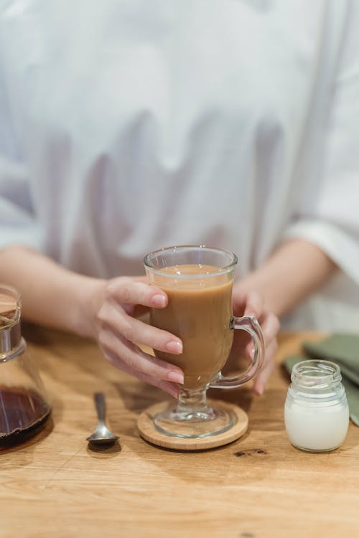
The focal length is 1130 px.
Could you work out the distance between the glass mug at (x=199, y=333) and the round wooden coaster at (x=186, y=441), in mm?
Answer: About 87 millimetres.
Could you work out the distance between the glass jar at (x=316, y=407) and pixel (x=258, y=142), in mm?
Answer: About 343 millimetres.
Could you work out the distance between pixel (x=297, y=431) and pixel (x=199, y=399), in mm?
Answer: About 100 millimetres.
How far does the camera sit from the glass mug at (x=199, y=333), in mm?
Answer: It's 890 millimetres away.
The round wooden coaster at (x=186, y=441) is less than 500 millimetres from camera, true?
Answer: No.
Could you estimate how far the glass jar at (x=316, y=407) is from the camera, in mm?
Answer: It's about 886 millimetres away.
